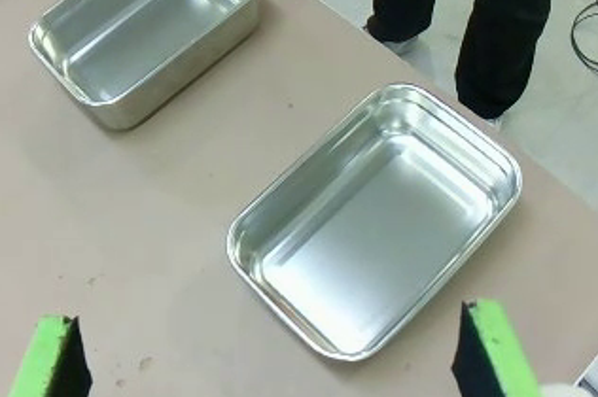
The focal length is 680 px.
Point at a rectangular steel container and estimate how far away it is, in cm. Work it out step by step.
Pixel: (375, 218)
Endpoints: (277, 315), (469, 124)
Size in the image = √((469 − 277)² + (315 − 124)²) = 271 px
Actual size ≈ 18.5 cm
Depth = focal length × actual size / size in the image = 680 × 18.5 / 271 = 46.4 cm
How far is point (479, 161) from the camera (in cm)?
45.6
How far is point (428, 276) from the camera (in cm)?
45.6
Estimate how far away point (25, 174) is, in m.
0.552
